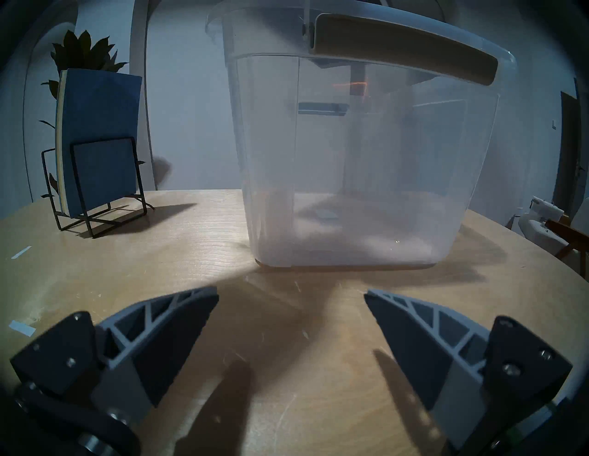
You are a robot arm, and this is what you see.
pixel 220,57 depth (from camera) (m) = 1.265
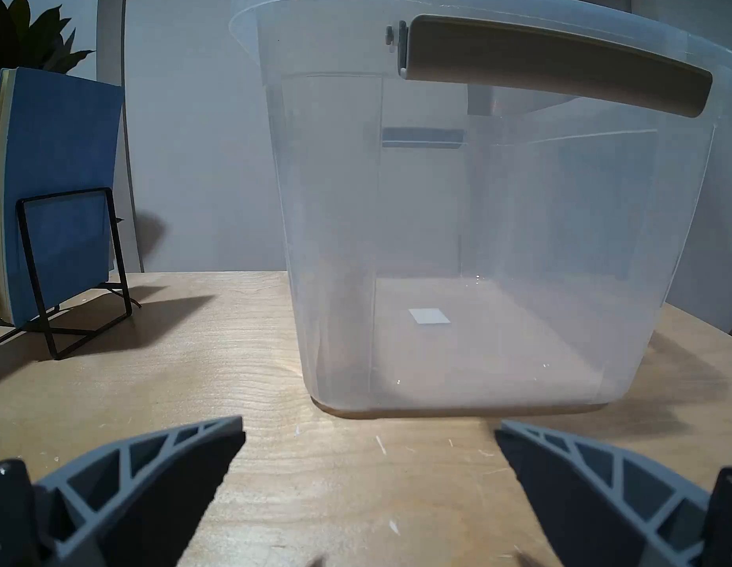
pixel 161,70 depth (from camera) (m) = 1.385
